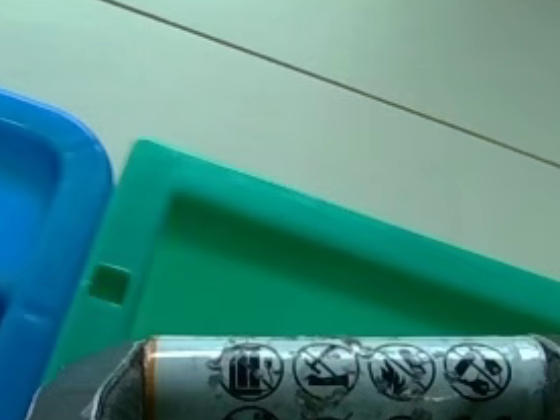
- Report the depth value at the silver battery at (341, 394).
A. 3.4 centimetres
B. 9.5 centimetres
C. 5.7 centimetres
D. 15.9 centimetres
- B.
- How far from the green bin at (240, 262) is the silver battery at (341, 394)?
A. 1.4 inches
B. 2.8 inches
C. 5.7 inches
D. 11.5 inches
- B.
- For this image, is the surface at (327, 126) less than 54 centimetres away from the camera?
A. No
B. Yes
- B.
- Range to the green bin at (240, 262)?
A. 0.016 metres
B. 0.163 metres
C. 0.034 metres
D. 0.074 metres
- B.
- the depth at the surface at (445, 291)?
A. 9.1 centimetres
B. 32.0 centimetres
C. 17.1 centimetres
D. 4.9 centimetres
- C.
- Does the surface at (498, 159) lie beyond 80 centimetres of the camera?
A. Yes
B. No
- B.
